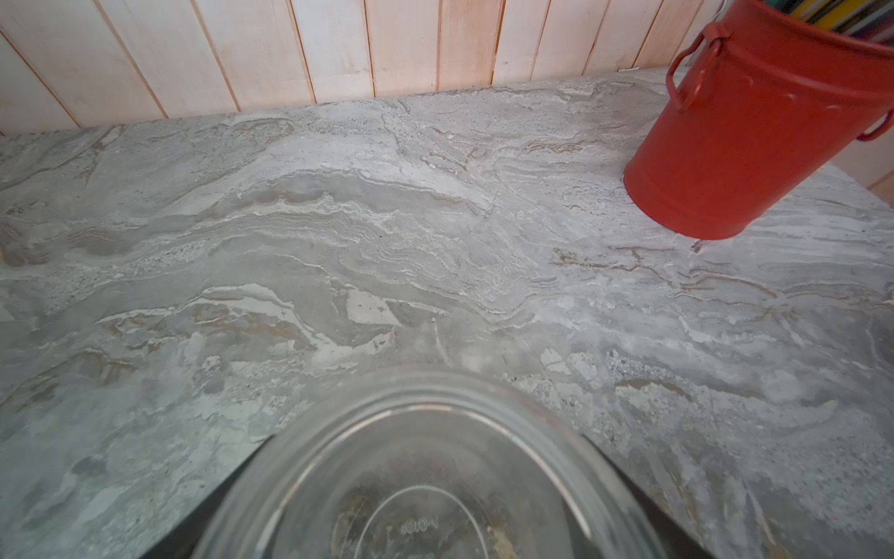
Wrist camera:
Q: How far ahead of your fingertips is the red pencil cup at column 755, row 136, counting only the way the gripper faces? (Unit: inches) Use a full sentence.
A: The forward distance from the fingertips along the approach axis to the red pencil cup at column 755, row 136 is 5.0 in.
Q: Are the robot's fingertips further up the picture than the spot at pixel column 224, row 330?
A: No.
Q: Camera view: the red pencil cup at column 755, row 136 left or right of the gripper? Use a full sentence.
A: Relative to the gripper, the red pencil cup at column 755, row 136 is on the right.
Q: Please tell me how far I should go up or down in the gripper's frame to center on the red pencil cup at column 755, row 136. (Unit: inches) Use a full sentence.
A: To bring the jaws onto the red pencil cup at column 755, row 136 vertically in the wrist view, the gripper should travel 3.0 in up.
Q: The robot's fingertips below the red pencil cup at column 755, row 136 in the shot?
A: Yes.
